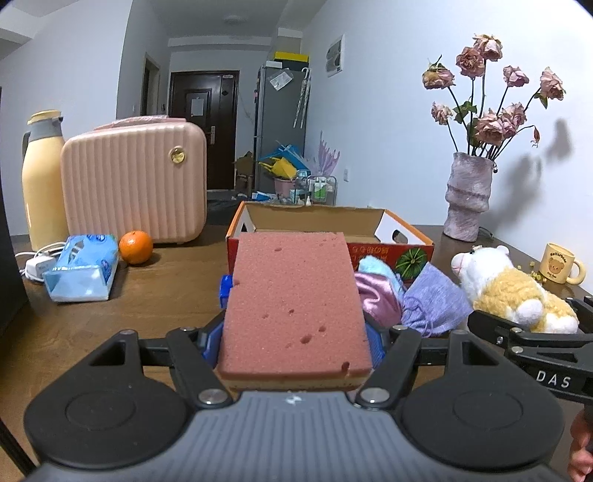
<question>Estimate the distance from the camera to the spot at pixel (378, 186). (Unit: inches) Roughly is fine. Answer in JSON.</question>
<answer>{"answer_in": 60}</answer>
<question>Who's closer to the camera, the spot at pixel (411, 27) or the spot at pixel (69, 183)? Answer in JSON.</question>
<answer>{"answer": "spot at pixel (69, 183)"}</answer>
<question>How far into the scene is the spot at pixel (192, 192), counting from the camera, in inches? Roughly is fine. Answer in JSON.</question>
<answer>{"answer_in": 18}</answer>
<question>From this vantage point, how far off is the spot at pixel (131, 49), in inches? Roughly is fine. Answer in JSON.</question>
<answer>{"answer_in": 75}</answer>
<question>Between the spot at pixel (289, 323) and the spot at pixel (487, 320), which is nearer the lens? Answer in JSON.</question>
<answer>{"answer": "spot at pixel (289, 323)"}</answer>
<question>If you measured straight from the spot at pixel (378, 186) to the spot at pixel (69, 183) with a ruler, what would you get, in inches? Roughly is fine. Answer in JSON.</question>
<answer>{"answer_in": 58}</answer>
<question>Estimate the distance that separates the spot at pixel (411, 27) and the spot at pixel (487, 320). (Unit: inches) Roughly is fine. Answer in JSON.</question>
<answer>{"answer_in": 59}</answer>
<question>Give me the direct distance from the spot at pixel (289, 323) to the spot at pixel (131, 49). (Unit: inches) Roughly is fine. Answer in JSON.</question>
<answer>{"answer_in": 125}</answer>
